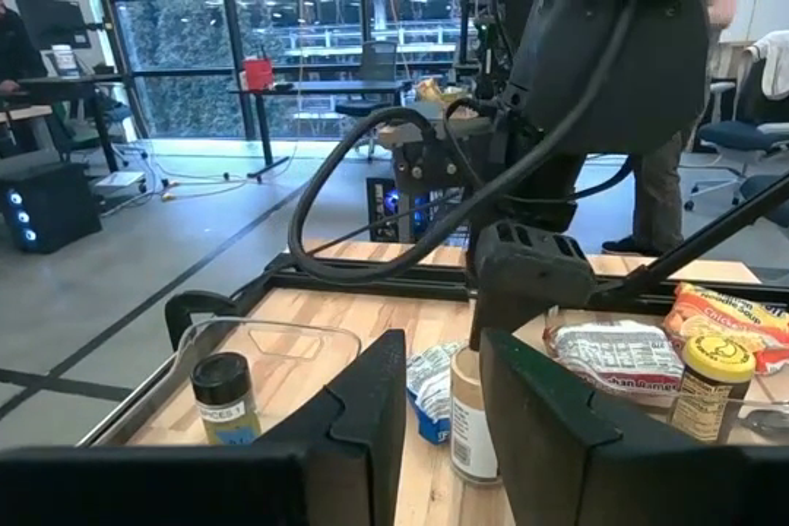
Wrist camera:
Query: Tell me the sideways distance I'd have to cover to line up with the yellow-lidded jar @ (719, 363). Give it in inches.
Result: I'd say 9.2 in to the right.
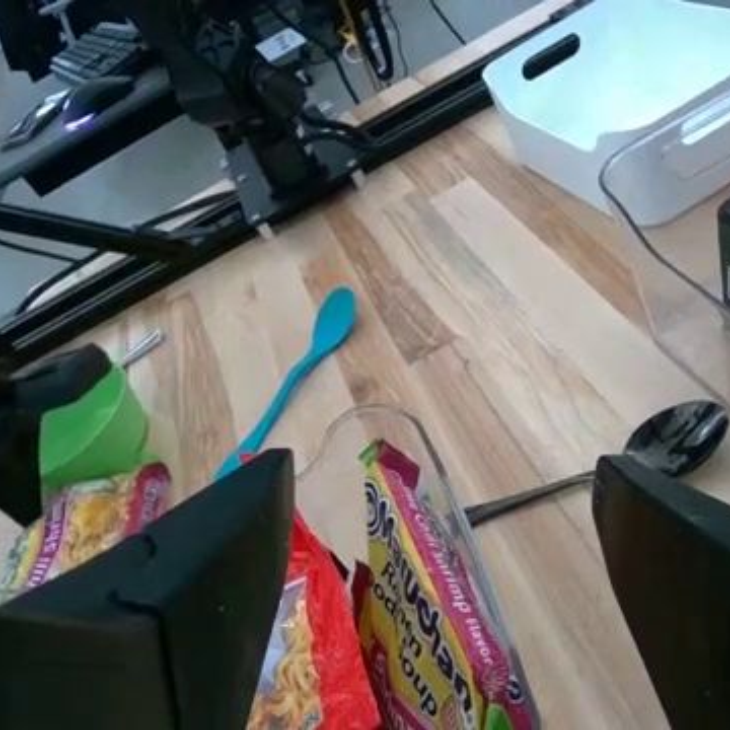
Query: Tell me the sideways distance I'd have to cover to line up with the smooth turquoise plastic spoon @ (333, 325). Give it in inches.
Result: I'd say 2.0 in to the left.
